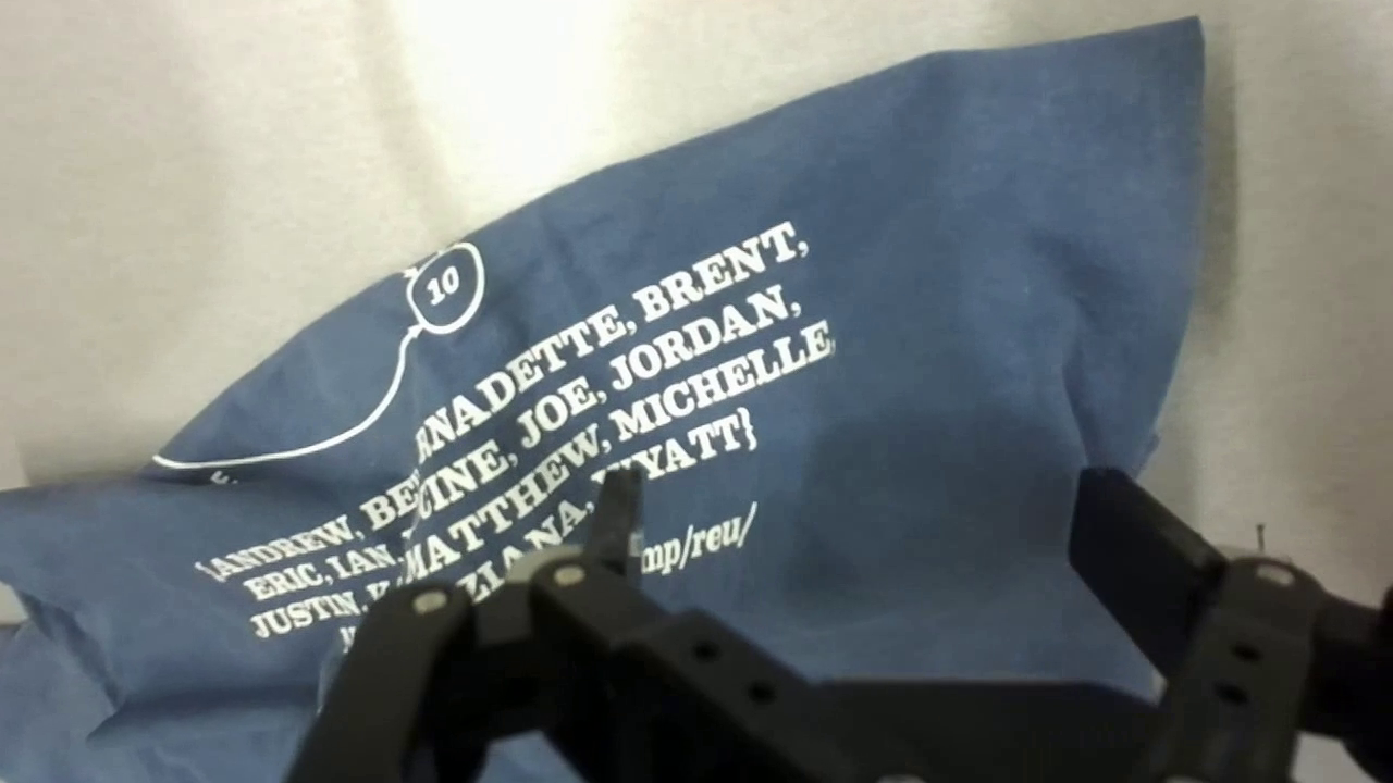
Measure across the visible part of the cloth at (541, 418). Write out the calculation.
True span ≈ 31.1 cm
Endpoints: (153, 459), (1175, 353)
Span in pixels = √((1175 − 153)² + (459 − 353)²) = 1027 px
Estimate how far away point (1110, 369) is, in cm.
19.1
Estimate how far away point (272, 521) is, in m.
0.266
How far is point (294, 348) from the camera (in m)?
0.260
